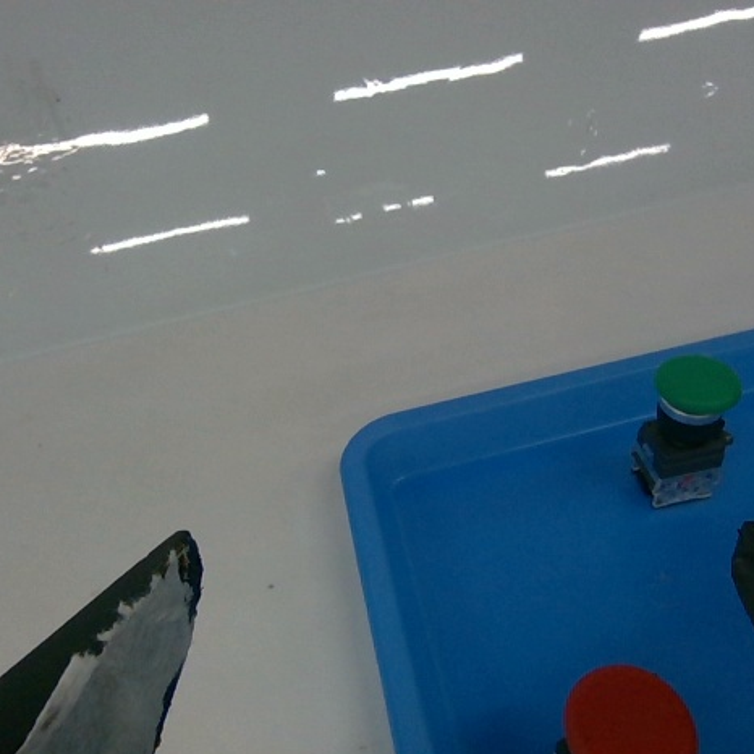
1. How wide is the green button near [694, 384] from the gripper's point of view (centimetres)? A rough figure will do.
It's about 4 centimetres across.
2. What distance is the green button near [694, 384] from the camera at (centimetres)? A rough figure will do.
Roughly 29 centimetres from the viewpoint.
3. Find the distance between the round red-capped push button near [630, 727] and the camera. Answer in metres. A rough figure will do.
The depth is 0.19 metres.
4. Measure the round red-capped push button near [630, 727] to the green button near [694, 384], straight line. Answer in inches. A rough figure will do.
Around 6 inches, point to point.
